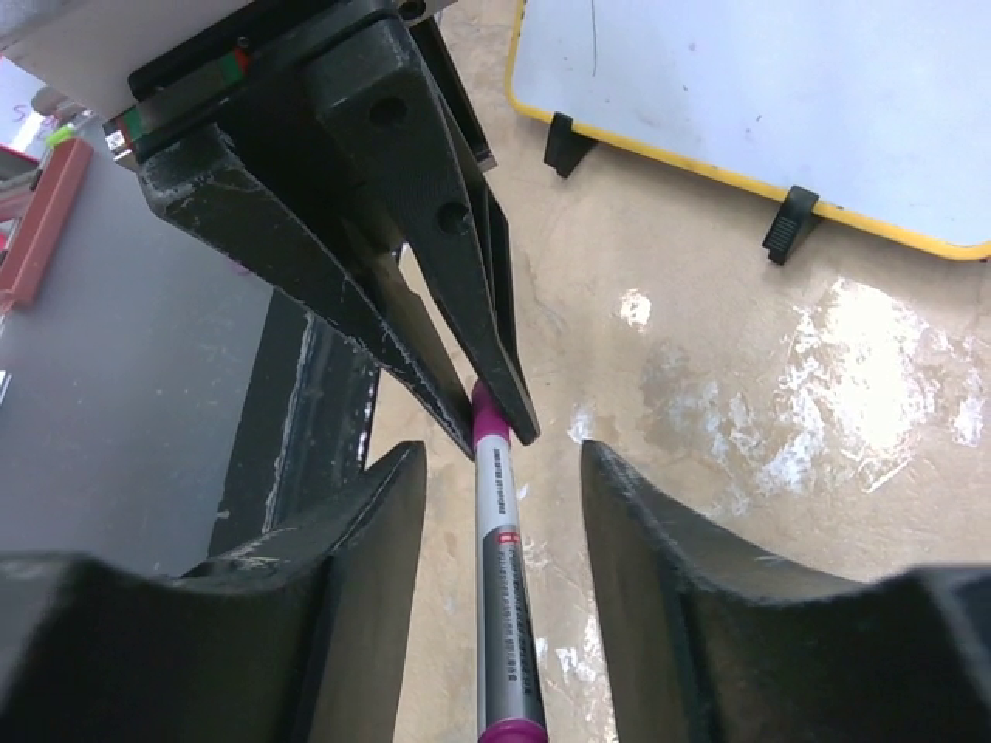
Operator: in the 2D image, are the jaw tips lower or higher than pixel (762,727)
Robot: higher
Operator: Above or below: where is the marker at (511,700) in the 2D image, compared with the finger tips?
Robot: below
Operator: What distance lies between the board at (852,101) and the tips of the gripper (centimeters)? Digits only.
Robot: 23.6
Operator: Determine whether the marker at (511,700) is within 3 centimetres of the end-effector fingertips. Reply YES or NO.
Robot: NO
